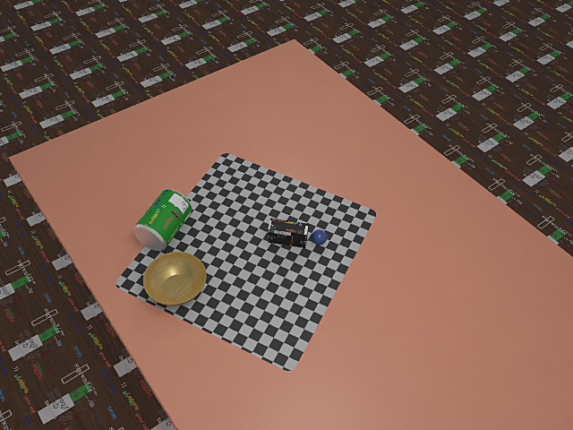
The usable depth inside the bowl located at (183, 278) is 0.032 m.
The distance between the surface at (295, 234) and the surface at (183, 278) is 0.236 m.
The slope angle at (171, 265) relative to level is 42°.
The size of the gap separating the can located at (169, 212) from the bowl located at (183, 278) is 0.021 m.
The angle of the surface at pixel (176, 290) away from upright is 90°.
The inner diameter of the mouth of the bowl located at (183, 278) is 0.112 m.
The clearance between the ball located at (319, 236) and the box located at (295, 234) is 0.009 m.
